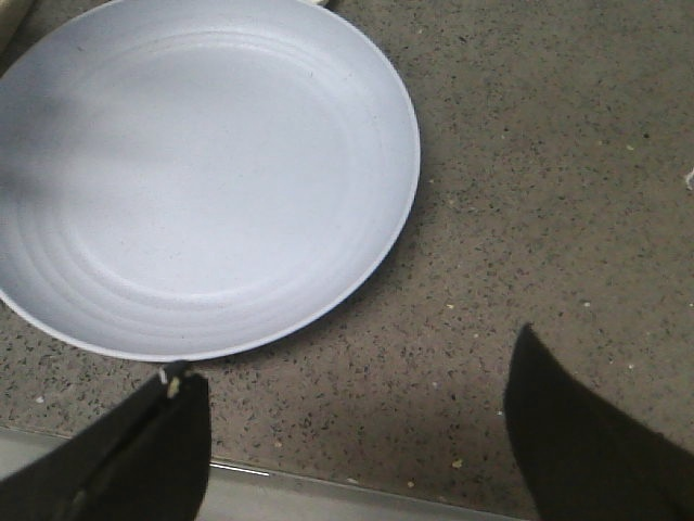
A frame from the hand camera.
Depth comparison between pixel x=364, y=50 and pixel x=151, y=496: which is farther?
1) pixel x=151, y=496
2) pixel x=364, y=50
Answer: 2
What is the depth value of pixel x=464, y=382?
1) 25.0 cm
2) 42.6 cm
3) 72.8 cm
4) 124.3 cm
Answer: 1
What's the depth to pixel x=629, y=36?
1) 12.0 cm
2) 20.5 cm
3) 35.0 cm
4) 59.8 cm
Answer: 3
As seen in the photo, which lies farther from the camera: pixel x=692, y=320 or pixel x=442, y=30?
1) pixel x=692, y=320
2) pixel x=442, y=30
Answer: 2
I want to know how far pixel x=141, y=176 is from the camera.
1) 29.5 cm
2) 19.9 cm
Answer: 1
